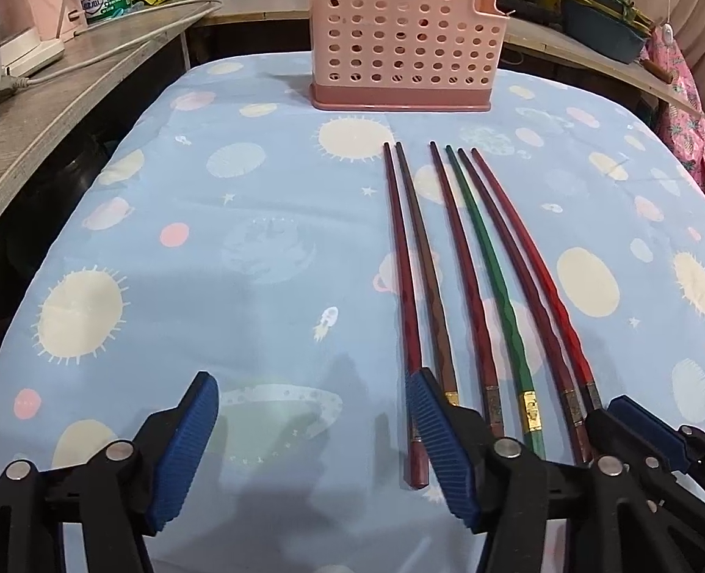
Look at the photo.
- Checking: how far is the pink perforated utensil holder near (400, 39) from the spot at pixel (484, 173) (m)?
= 0.136
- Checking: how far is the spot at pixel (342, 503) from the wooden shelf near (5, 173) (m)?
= 0.275
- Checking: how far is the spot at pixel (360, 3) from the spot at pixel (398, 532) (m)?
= 0.346
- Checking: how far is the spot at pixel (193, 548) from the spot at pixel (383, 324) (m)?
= 0.138
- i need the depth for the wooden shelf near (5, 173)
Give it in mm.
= 156
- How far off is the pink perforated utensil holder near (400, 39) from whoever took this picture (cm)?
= 26.9
